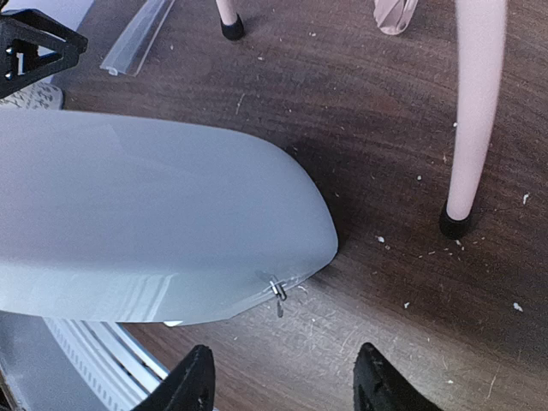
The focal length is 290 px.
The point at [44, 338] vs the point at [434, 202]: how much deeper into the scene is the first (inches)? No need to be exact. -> 6 inches
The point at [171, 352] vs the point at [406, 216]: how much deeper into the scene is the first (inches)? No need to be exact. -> 2 inches
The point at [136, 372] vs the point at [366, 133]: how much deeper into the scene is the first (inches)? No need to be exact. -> 2 inches
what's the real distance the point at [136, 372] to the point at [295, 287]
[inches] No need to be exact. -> 8 inches
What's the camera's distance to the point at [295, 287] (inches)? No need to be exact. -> 7 inches
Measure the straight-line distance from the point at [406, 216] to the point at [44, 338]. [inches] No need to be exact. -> 20 inches
